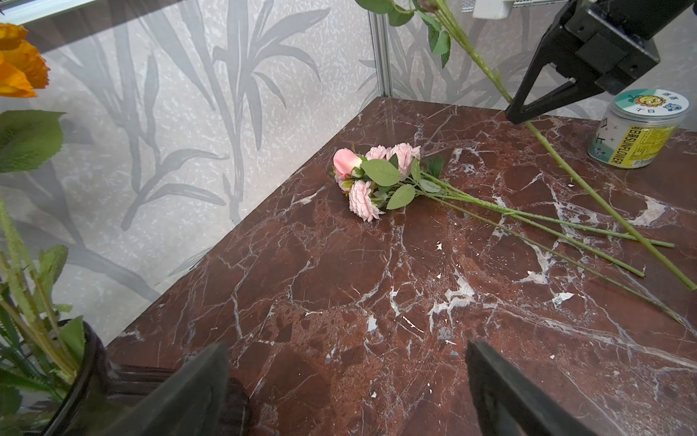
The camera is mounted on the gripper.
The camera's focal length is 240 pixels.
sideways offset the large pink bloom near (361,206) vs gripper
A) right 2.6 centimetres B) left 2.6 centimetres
A
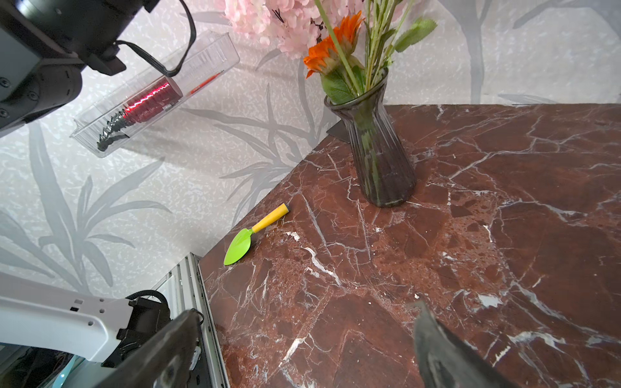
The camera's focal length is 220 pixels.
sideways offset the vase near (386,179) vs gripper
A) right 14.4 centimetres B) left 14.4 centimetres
A
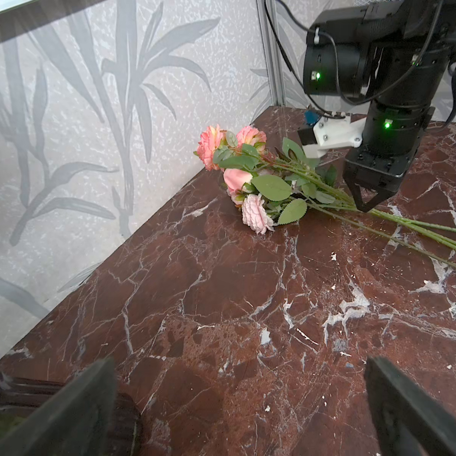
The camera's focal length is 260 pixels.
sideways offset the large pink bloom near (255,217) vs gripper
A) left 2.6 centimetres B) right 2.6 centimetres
B
